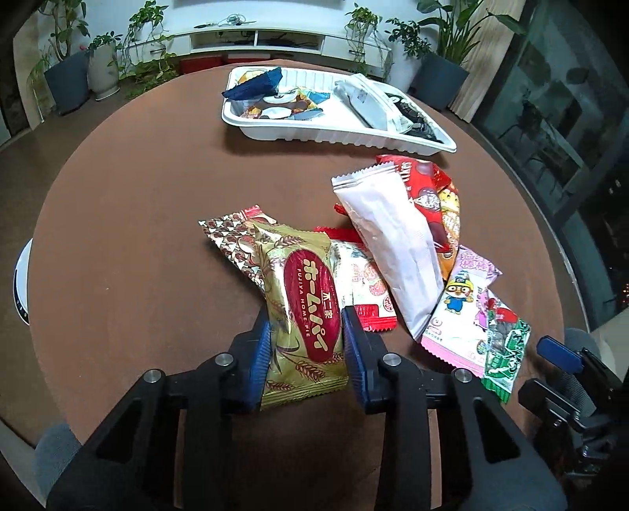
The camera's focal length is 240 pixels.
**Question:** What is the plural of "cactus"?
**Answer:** Cacti or cactuses

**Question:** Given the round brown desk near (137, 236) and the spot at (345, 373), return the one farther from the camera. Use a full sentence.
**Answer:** Comparing the spot at (345, 373) and the round brown desk near (137, 236), the more distant object is the round brown desk near (137, 236).

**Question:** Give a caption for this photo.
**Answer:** A robot gripper reaches toward a pile of snack packets beside a white tray on a round table.

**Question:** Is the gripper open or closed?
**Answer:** Open

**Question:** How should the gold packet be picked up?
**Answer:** Gently, without crushing its contents

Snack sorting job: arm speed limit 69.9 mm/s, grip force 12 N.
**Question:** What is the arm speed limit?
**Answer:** The arm speed limit is 69.9 mm/s.

